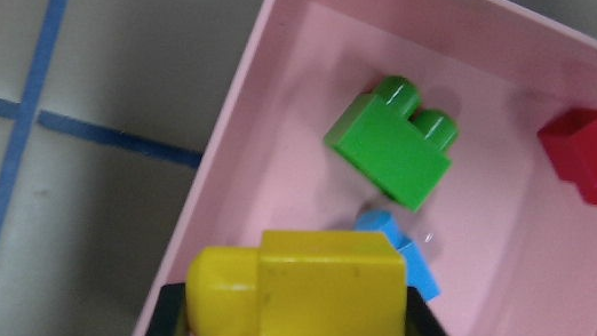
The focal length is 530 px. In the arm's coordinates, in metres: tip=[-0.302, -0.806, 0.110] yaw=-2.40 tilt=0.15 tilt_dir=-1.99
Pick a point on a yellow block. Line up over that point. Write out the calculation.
Yellow block: at (311, 313)
Going straight down, the gripper lands at: (295, 305)
Offset right in the picture ≈ 0.000 m
Offset up in the picture ≈ 0.007 m
Picture right, in the arm's axes = (cos(yaw), sin(yaw)) = (cos(-2.40), sin(-2.40)) = (-0.737, -0.675)
Picture up, in the arm's axes = (-sin(yaw), cos(yaw)) = (0.675, -0.737)
Move = offset right * picture right + offset up * picture up = 0.000 * (-0.737, -0.675) + 0.007 * (0.675, -0.737) = (0.005, -0.005) m
Goal = tip + move = (-0.302, -0.806) + (0.005, -0.005) = (-0.297, -0.811) m
Distance to move = sqrt(0.005^2 + (-0.005)^2) = 0.007 m
Lined up before the move (within 0.02 m)? 0.007 < 0.02, so yes
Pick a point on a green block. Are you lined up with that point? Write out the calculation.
Green block: at (395, 146)
Going straight down, the gripper lands at: (295, 305)
Offset right in the picture ≈ 0.078 m
Offset up in the picture ≈ 0.036 m
Picture right, in the arm's axes = (cos(yaw), sin(yaw)) = (cos(-2.40), sin(-2.40)) = (-0.737, -0.675)
Picture up, in the arm's axes = (-sin(yaw), cos(yaw)) = (0.675, -0.737)
Move = offset right * picture right + offset up * picture up = 0.078 * (-0.737, -0.675) + 0.036 * (0.675, -0.737) = (-0.033, -0.079) m
Goal = tip + move = (-0.302, -0.806) + (-0.033, -0.079) = (-0.335, -0.885) m
Distance to move = sqrt((-0.033)^2 + (-0.079)^2) = 0.086 m
Lined up (within 0.02 m)? 0.086 >= 0.02, so no
